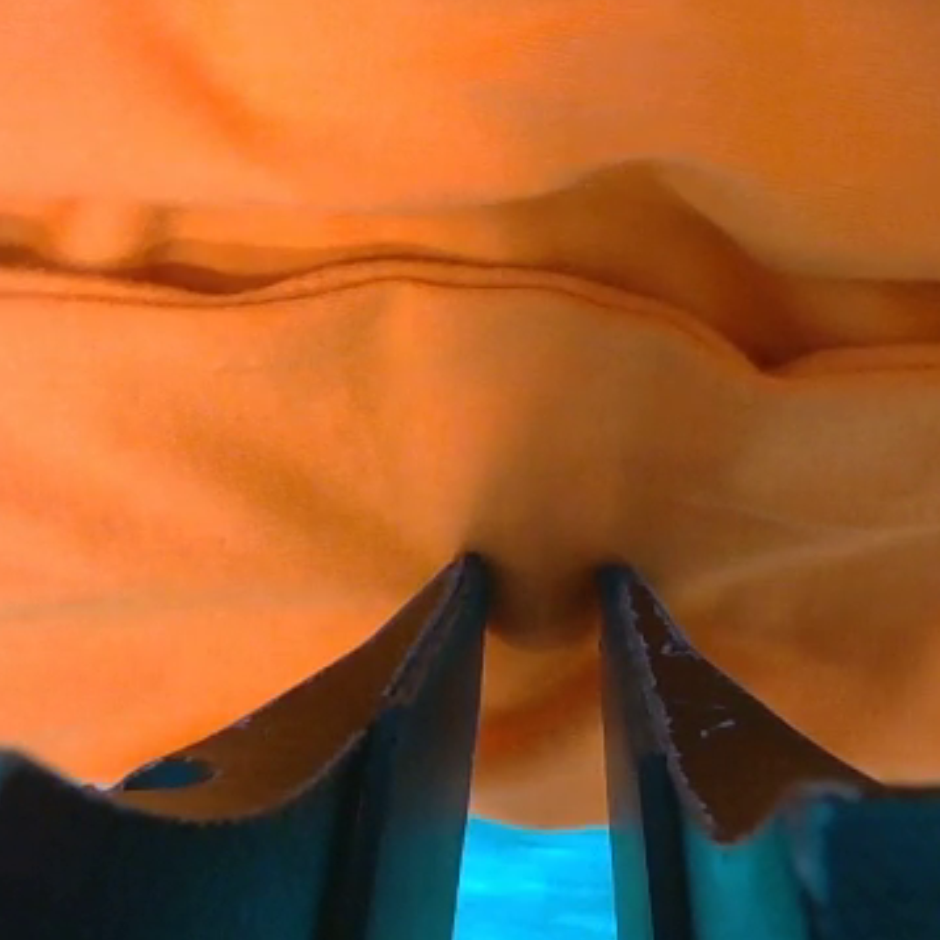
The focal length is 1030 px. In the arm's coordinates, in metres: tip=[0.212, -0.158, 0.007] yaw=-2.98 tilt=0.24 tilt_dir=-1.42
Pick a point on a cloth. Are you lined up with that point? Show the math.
Cloth: pixel (875, 235)
Where the gripper would land: (541, 583)
Error right in the picture ~ 0.040 m
Error up in the picture ~ 0.054 m
Picture right, in the arm's axes = (cos(yaw), sin(yaw)) = (cos(-2.98), sin(-2.98)) = (-0.987, -0.161)
Picture up, in the arm's axes = (-sin(yaw), cos(yaw)) = (0.161, -0.987)
Move = error right * picture right + error up * picture up = 0.040 * (-0.987, -0.161) + 0.054 * (0.161, -0.987) = (-0.031, -0.060) m
Goal = tip + move = (0.212, -0.158) + (-0.031, -0.060) = (0.181, -0.218) m
Distance to move = sqrt((-0.031)**2 + (-0.060)**2) = 0.068 m
Lined up (within 0.02 m)? 0.068 >= 0.02, so no
